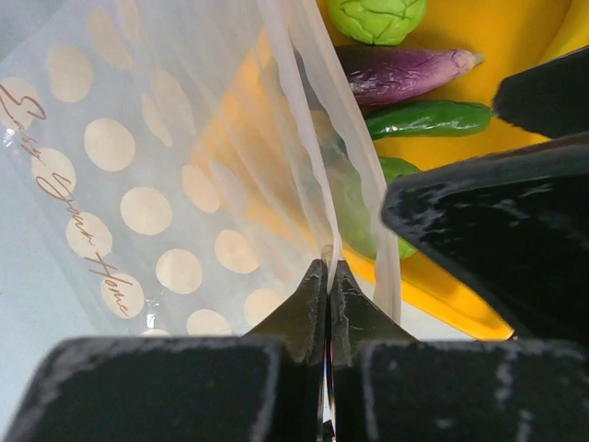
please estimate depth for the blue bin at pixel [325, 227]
not found
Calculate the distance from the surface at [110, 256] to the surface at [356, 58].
approx. 8.3 inches
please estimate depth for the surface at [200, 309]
approx. 11.3 inches
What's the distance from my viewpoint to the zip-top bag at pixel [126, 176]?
approx. 10.9 inches
